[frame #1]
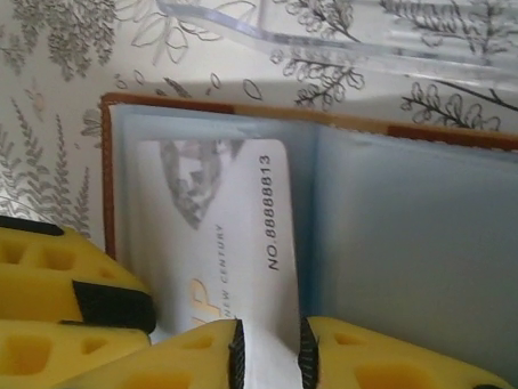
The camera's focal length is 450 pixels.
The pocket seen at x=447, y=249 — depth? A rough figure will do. The pocket seen at x=447, y=249 has a depth from the camera of 8 centimetres.
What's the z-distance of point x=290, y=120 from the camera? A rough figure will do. The scene depth at point x=290, y=120 is 10 centimetres.
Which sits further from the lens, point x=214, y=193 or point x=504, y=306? As for point x=504, y=306 and point x=214, y=193, the farther away is point x=214, y=193.
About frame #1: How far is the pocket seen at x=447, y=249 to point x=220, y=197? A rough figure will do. The Euclidean distance from the pocket seen at x=447, y=249 to point x=220, y=197 measures 5 centimetres.
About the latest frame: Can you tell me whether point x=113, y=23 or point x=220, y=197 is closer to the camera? In the depth comparison of point x=113, y=23 and point x=220, y=197, the closer one is point x=220, y=197.
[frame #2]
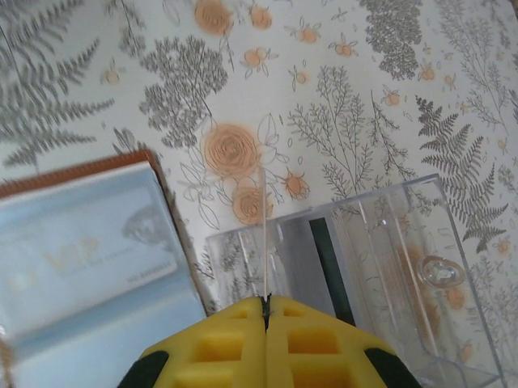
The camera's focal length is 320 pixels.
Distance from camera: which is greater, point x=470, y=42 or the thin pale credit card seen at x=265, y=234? Between point x=470, y=42 and the thin pale credit card seen at x=265, y=234, the greater distance from the camera belongs to point x=470, y=42.
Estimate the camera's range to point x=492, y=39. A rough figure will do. Point x=492, y=39 lies at roughly 35 centimetres from the camera.
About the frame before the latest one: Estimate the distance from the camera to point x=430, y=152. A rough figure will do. The range from the camera to point x=430, y=152 is 8 centimetres.
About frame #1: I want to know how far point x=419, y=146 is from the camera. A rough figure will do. The range from the camera to point x=419, y=146 is 9 centimetres.
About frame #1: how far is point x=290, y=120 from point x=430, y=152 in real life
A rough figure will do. The 3D distance between point x=430, y=152 and point x=290, y=120 comes to 3 centimetres.
